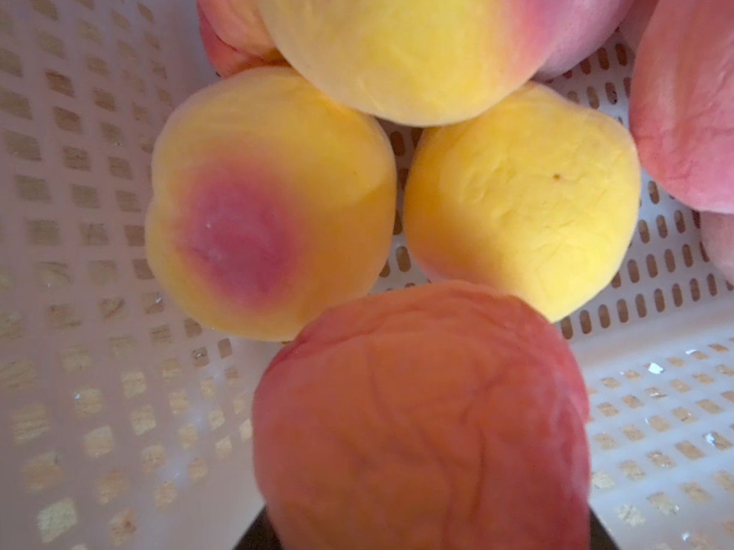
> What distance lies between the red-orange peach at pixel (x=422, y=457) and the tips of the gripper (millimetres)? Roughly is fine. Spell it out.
thirty-seven millimetres
